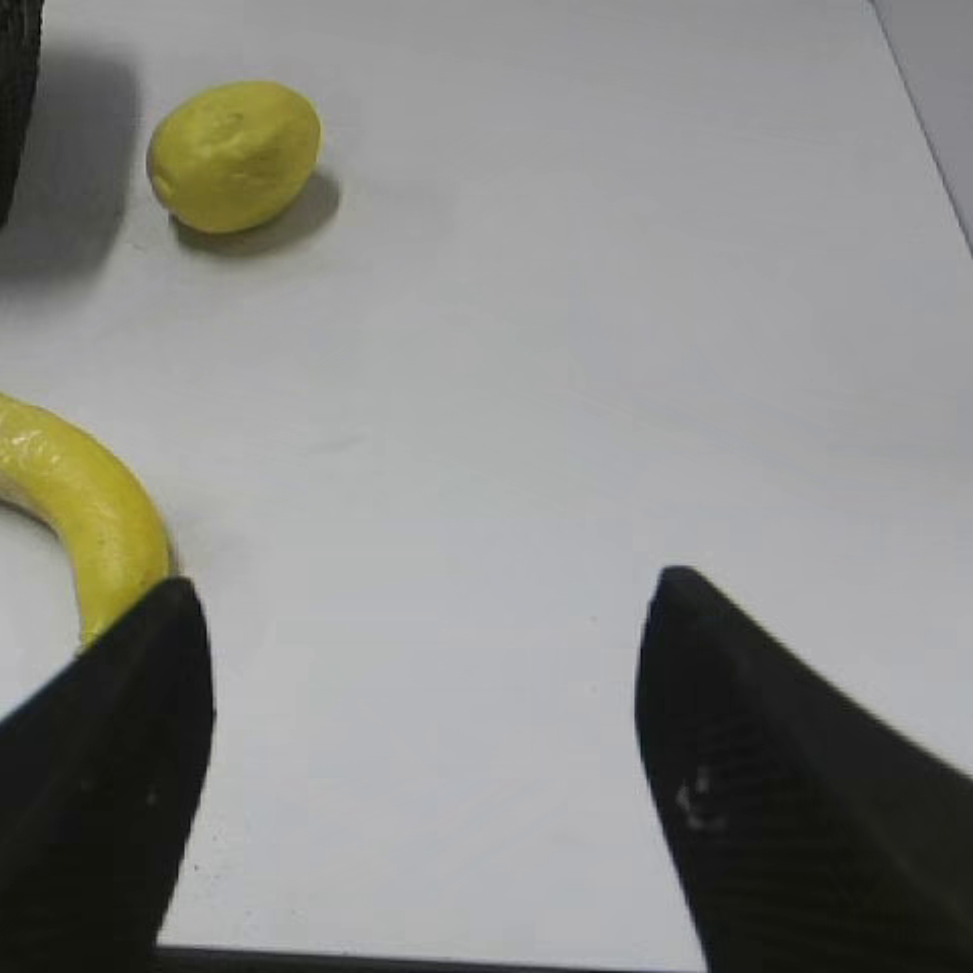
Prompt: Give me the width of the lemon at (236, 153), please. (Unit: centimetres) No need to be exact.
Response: I'd say 9 centimetres.

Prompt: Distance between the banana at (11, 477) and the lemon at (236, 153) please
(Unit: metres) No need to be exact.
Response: roughly 0.19 metres

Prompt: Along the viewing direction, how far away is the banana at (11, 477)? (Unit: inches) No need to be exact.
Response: 15 inches from the camera.

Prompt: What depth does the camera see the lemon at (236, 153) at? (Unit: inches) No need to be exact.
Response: 18 inches from the camera.

